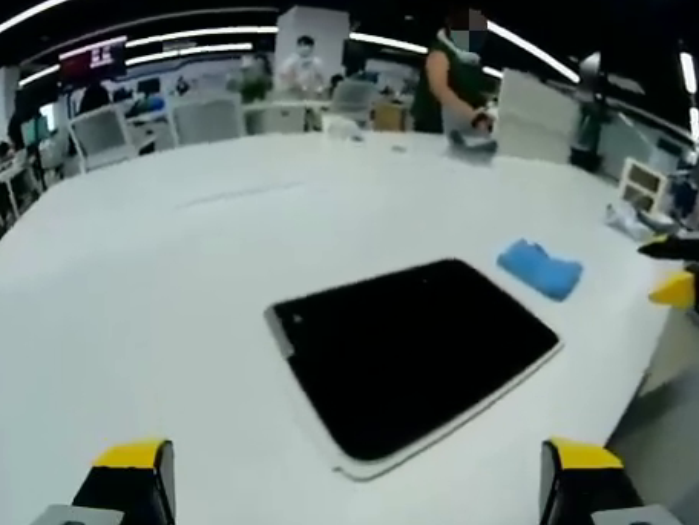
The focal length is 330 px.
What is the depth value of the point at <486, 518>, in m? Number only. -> 0.125
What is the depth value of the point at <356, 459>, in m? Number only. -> 0.157
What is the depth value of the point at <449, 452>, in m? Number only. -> 0.165
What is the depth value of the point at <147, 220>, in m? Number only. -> 0.437
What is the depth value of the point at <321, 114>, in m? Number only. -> 2.866
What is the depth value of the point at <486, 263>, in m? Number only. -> 0.372
